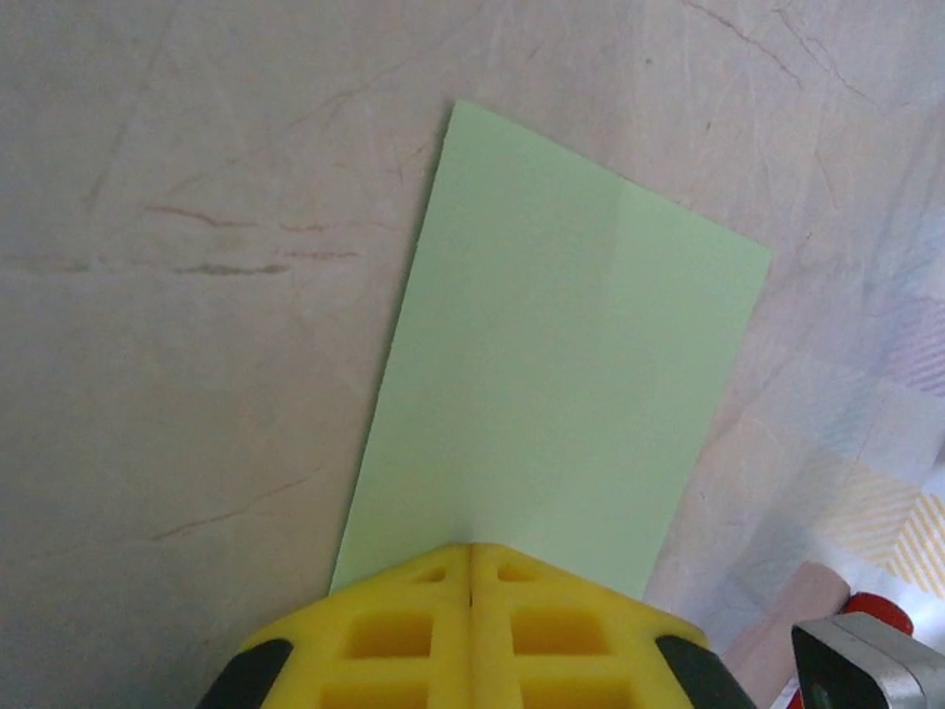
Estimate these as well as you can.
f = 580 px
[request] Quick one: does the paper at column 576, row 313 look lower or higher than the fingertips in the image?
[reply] higher
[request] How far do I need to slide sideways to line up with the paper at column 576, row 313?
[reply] right by 1.7 cm
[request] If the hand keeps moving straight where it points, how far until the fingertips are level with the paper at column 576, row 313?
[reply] approx. 1.7 cm
